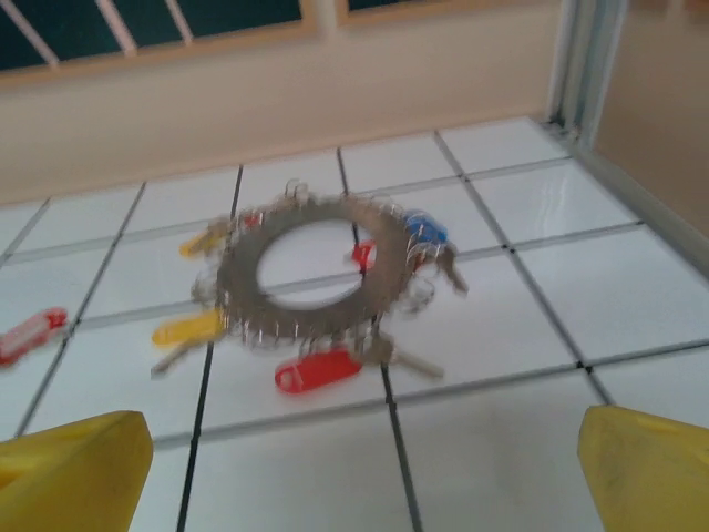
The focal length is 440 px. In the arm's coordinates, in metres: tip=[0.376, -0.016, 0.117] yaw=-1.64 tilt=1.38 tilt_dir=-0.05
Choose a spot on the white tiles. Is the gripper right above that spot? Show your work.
White tiles: at (521, 299)
Spot straight below the gripper: below the picture
Offset right in the picture ≈ 0.084 m
Offset up in the picture ≈ 0.142 m
Picture right, in the arm's axes = (cos(yaw), sin(yaw)) = (cos(-1.64), sin(-1.64)) = (-0.069, -0.998)
Picture up, in the arm's axes = (-sin(yaw), cos(yaw)) = (0.998, -0.069)
Move = offset right × picture right + offset up × picture up = 0.084 × (-0.069, -0.998) + 0.142 × (0.998, -0.069) = (0.136, -0.094) m
New position = tip + move = (0.376, -0.016) + (0.136, -0.094) = (0.512, -0.110) m
Length of the move = √(0.136² + (-0.094)²) = 0.165 m
Lined up (within 0.02 m)? 0.165 ≥ 0.02, so no
